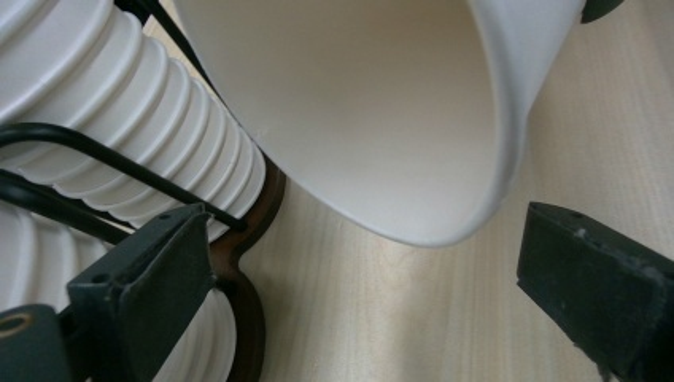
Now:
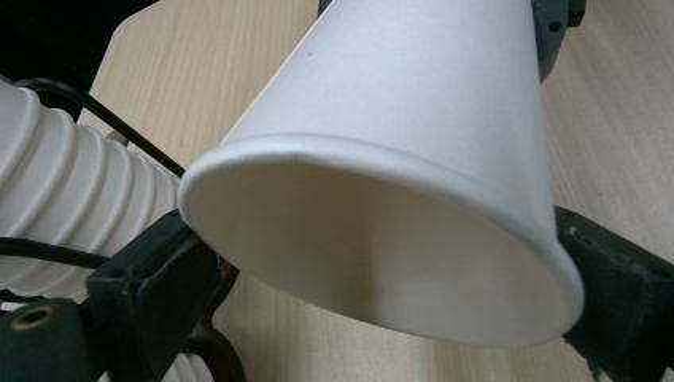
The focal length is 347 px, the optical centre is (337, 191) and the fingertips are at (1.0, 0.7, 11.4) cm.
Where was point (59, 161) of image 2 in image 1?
[125, 61]
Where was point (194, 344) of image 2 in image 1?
[220, 280]
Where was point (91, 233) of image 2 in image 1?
[143, 143]
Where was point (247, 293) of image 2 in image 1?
[279, 241]
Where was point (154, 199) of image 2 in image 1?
[205, 129]
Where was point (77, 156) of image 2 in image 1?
[141, 62]
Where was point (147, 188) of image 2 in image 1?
[200, 115]
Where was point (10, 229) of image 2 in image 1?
[69, 120]
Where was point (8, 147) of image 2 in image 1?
[78, 36]
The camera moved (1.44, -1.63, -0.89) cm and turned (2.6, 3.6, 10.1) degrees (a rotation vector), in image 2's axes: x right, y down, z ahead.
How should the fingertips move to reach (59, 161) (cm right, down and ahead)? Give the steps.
Same point in image 1: (125, 61)
Lens distortion: small
Without the rotation = (125, 61) rotated by (-2.6, -3.6, -10.1) degrees = (78, 115)
Shift in y = 115 - 161 = -46 px
Pixels from centre = 115 - 191 = -76 px
Depth = (focal length * move down - pixels from centre * move ahead) / shift = (347 * (-1.63) - (-76) * (-0.89)) / (-46) = (-565.61 - 67.64) / (-46) = -633.25 / (-46) = 13.8 cm
Right of the camera = (x - centre x) * depth / focal length = (59 - 337) * 13.8 / 347 = -11.1 cm
Down from the camera = (y - centre y) * depth / focal length = (161 - 191) * 13.8 / 347 = -1.2 cm
From the fingertips = (right, down, depth) - fingertips = (-11.1, -1.2, 13.8) - (1.0, 0.7, 11.4) = (-12.1, -1.9, 2.4) cm
Between the fingers? no
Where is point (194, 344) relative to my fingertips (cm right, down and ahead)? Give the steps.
Same point in image 1: (220, 280)
Lens distortion: small
Without the rotation = (220, 280) rotated by (-2.6, -3.6, -10.1) degrees = (213, 321)
Shift in y = 321 - 344 = -23 px
Pixels from centre = 321 - 191 = 130 px
Depth = (focal length * move down - pixels from centre * move ahead) / shift = (347 * (-1.63) - 130 * (-0.89)) / (-23) = (-565.61 - (-115.7)) / (-23) = -449.91 / (-23) = 19.6 cm
Right of the camera = (x - centre x) * depth / focal length = (194 - 337) * 19.6 / 347 = -8.1 cm
Down from the camera = (y - centre y) * depth / focal length = (344 - 191) * 19.6 / 347 = 8.6 cm
From the fingertips = (right, down, depth) - fingertips = (-8.1, 8.6, 19.6) - (1.0, 0.7, 11.4) = (-9.1, 7.9, 8.2) cm
Between the fingers? no
